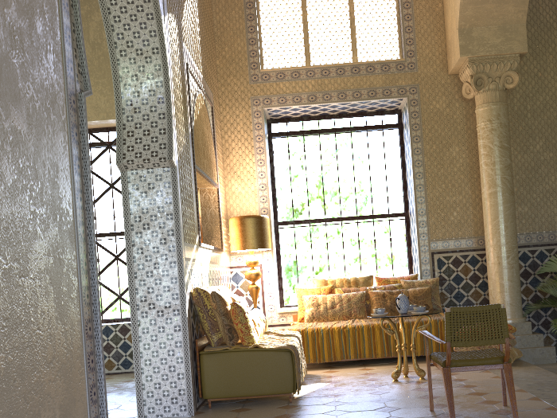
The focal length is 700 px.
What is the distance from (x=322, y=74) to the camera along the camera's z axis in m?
14.0

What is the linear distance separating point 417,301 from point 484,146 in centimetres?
307

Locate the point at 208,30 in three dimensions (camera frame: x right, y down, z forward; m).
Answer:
(-1.27, -3.26, 13.42)

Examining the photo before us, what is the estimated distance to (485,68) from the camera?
1281 centimetres

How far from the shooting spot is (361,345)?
12.1m

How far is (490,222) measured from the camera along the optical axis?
12.7 metres

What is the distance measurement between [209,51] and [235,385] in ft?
22.3

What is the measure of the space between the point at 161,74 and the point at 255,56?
541cm

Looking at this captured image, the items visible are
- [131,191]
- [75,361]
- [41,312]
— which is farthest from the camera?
[131,191]

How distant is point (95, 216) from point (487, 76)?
26.7 feet

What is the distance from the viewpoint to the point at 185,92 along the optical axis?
1023 cm

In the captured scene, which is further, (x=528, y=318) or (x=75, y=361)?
(x=528, y=318)

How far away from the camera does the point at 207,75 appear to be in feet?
41.7

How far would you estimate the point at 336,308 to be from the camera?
12.8 meters

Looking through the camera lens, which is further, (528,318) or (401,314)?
(528,318)

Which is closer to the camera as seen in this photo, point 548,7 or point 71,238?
point 71,238

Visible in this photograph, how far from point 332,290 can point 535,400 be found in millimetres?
5660

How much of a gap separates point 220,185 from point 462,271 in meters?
4.94

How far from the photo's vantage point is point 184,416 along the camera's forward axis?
860 centimetres

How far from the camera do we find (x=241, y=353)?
29.5ft

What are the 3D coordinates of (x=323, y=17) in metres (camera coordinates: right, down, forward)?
(0.90, -3.78, 14.42)

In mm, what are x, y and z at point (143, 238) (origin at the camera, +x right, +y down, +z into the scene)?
(-1670, 371, 8820)

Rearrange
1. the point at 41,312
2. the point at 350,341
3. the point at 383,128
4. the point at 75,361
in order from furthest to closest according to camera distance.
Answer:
the point at 383,128
the point at 350,341
the point at 75,361
the point at 41,312
